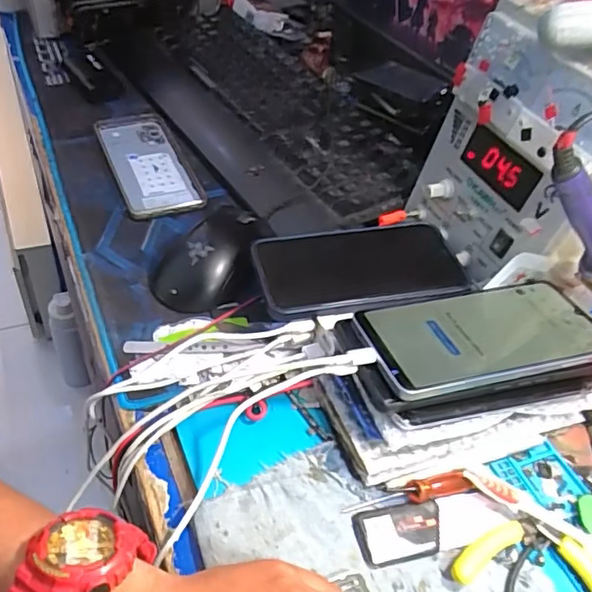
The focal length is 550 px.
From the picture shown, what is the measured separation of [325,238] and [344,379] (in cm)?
13.1

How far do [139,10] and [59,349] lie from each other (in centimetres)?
91.9

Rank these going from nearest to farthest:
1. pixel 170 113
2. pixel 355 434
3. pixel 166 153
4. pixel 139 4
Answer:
pixel 355 434
pixel 166 153
pixel 170 113
pixel 139 4

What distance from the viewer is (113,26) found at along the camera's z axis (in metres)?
0.722

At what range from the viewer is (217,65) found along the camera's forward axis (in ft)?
2.265

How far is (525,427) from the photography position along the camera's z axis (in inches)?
15.84

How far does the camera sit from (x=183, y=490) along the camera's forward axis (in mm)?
339

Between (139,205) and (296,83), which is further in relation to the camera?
(296,83)

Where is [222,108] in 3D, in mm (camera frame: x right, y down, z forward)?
(-88, -208, 638)

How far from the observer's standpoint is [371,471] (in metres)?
0.354

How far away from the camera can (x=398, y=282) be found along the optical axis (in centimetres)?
43.1

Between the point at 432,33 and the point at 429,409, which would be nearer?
the point at 429,409

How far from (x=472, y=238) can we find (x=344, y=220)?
11.0 centimetres

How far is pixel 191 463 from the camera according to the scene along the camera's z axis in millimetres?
345

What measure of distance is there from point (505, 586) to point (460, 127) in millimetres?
335

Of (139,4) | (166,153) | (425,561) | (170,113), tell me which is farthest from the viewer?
(139,4)

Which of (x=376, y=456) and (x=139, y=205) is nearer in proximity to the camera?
(x=376, y=456)

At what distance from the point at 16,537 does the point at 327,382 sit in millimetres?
226

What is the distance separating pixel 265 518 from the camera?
1.080 feet

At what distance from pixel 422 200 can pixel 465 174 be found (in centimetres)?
5.5

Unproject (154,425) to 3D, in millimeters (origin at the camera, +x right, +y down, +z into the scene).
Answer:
(-98, 90, 358)

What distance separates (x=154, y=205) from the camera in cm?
53.0

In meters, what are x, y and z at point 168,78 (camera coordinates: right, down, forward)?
(-0.165, -0.270, 0.707)
